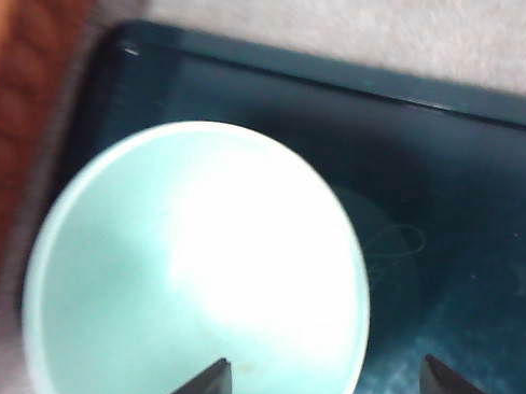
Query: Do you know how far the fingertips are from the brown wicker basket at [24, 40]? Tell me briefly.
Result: Straight-line range from the fingertips to the brown wicker basket at [24, 40]: 0.192m.
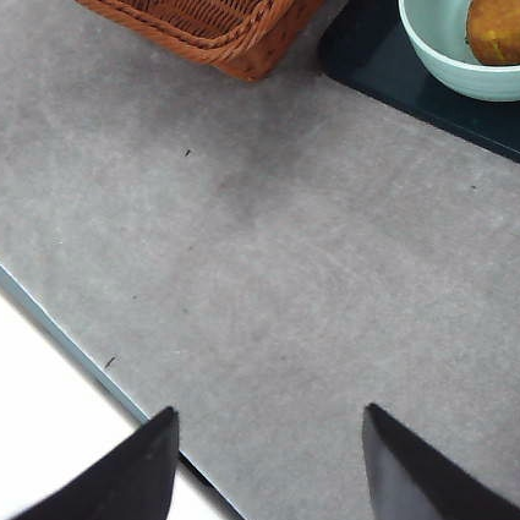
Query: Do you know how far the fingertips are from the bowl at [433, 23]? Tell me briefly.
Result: Straight-line range from the fingertips to the bowl at [433, 23]: 0.302m.
